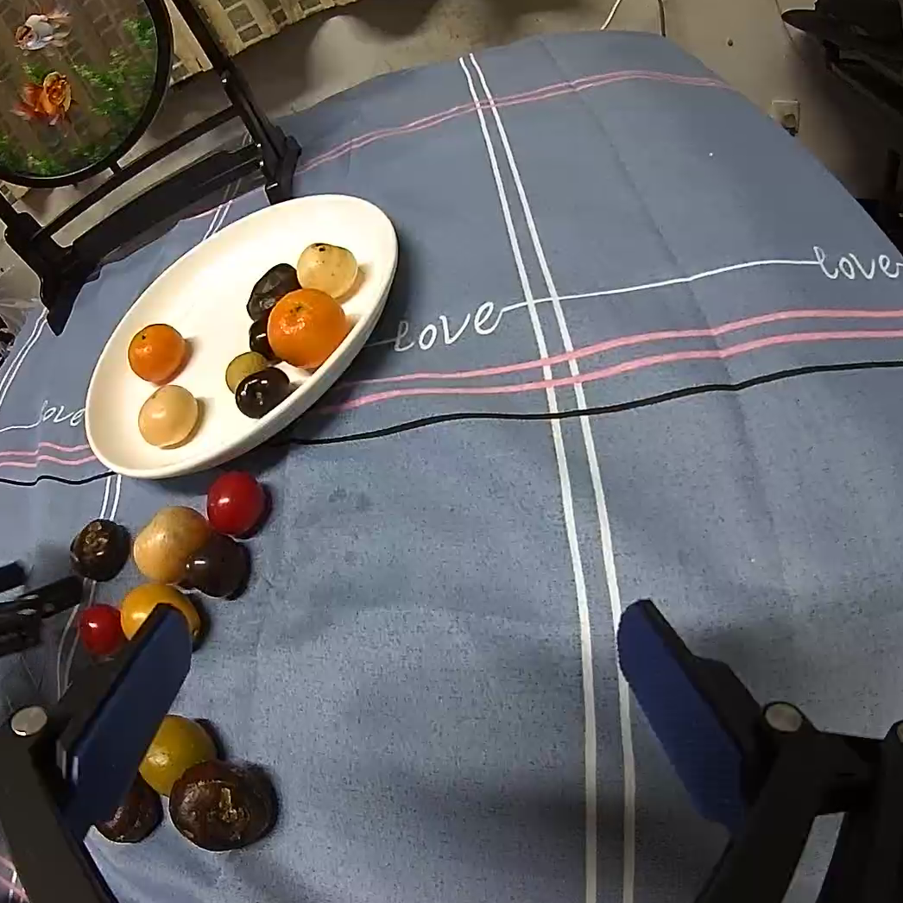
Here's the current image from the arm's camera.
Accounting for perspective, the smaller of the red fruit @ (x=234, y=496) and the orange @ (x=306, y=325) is the red fruit.
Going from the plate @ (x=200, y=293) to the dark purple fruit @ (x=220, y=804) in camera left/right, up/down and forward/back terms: 100mm right, 277mm down and 238mm back.
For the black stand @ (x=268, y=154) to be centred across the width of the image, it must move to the right.
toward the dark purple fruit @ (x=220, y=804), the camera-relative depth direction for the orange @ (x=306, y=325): closer
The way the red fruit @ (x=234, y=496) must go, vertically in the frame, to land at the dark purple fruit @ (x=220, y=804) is down.
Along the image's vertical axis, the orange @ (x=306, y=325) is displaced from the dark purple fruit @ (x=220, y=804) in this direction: up.
